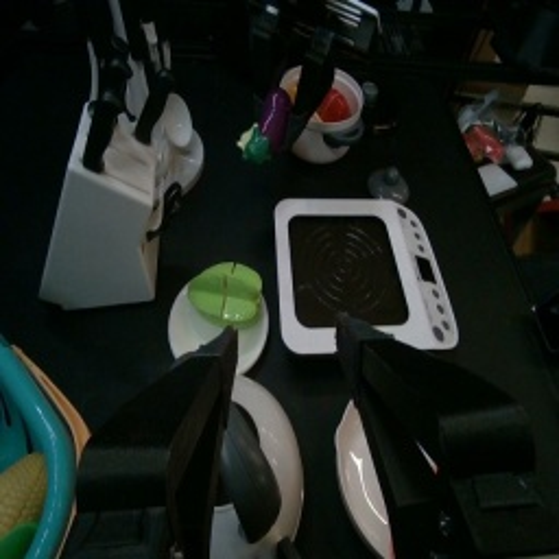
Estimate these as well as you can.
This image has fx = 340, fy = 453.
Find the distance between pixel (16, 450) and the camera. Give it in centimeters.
The depth is 26.4 cm.
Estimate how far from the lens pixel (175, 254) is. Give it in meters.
It's 0.387 m away.
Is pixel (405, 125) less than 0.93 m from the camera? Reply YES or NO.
YES
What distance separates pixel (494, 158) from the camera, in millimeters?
Somewhere near 836 mm.
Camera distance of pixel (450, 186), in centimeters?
It's roughly 48.4 cm from the lens.
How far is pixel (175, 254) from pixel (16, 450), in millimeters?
~194 mm
